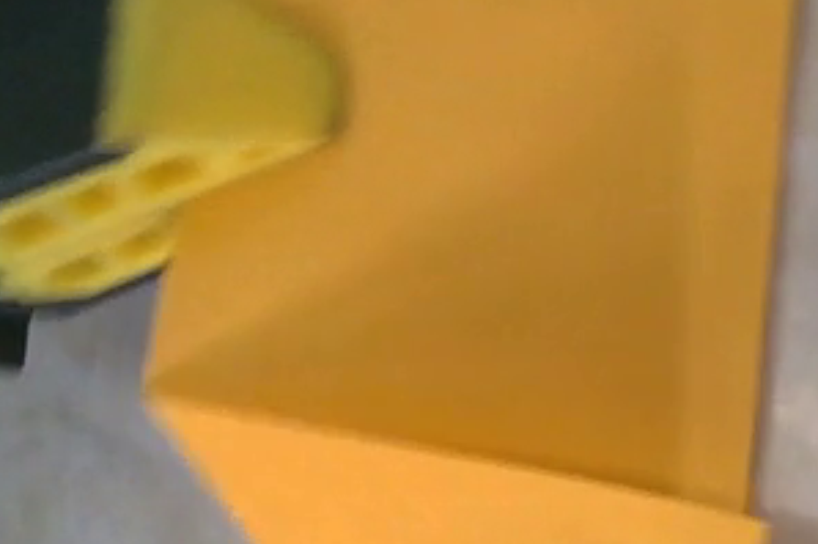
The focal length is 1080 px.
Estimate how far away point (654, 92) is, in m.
0.19
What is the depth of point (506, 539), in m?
0.17
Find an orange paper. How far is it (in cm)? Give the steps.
Pixel: (459, 355)
Edge pixels: (150, 368), (749, 422)
Size in pixels = sqrt((749 - 150)^2 + (422 - 368)^2) = 601 px
Real size ≈ 9.7 cm
Distance = focal length * real size / size in pixels = 1080 * 9.7 / 601 = 17.4 cm
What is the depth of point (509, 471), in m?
0.17
